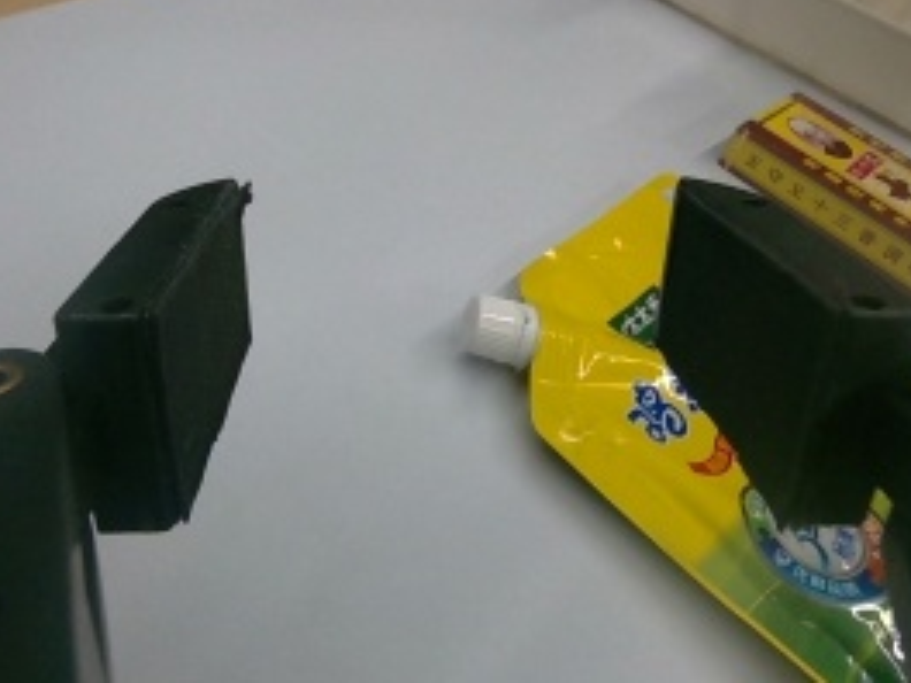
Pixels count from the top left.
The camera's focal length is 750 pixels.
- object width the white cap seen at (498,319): 2.1 cm
